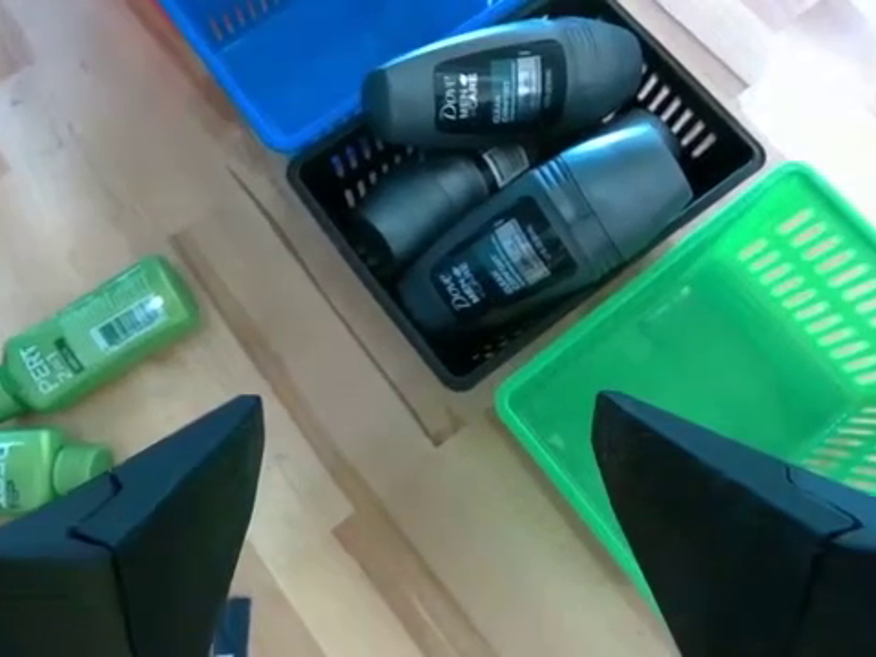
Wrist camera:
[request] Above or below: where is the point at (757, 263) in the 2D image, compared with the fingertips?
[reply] above
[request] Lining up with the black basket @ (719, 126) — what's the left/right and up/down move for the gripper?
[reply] 12.1 cm to the right, 4.8 cm up
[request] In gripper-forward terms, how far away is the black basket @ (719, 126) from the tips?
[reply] 15.2 cm
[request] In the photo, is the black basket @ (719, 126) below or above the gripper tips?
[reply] above
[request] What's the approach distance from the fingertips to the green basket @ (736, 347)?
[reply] 14.9 cm
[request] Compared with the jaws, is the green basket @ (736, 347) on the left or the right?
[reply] right
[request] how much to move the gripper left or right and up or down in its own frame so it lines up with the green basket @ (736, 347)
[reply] 14.6 cm to the right, 4.6 cm down
